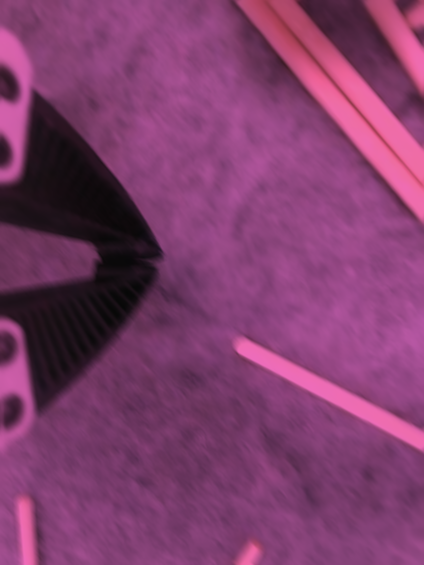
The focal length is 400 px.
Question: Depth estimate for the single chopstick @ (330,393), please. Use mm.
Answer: 126mm

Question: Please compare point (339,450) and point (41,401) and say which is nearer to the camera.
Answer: Point (41,401)

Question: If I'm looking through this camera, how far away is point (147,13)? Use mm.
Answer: 122mm

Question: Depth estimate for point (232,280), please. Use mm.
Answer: 128mm

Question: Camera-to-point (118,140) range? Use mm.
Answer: 130mm

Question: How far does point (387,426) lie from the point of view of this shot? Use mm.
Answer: 123mm

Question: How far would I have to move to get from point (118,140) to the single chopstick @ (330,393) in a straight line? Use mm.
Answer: 106mm

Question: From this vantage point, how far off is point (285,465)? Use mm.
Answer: 133mm

